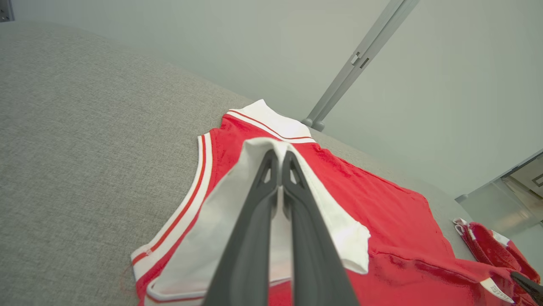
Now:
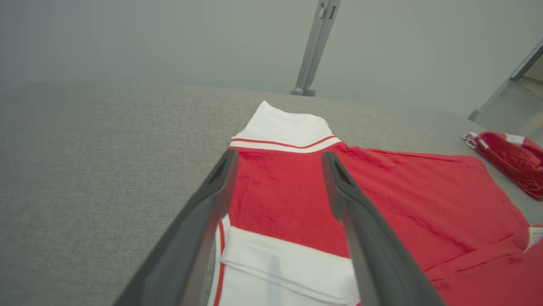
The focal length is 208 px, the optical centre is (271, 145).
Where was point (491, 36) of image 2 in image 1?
[497, 133]
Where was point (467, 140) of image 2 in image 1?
[456, 225]
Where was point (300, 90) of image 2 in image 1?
[310, 121]
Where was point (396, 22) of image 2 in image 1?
[417, 91]
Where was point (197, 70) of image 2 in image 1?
[221, 70]
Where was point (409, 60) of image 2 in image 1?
[418, 129]
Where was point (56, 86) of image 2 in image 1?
[81, 37]
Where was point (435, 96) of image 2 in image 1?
[431, 170]
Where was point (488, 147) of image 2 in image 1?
[475, 238]
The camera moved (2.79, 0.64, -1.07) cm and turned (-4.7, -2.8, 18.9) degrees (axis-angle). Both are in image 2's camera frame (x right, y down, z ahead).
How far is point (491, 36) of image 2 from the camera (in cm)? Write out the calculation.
Match in image 1: (497, 133)
Lens distortion: too large to triangulate
Estimated depth ≈ 72.5 cm
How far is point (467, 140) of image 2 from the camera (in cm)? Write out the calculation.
Match in image 1: (456, 225)
Lens distortion: too large to triangulate
Estimated depth ≈ 40.8 cm
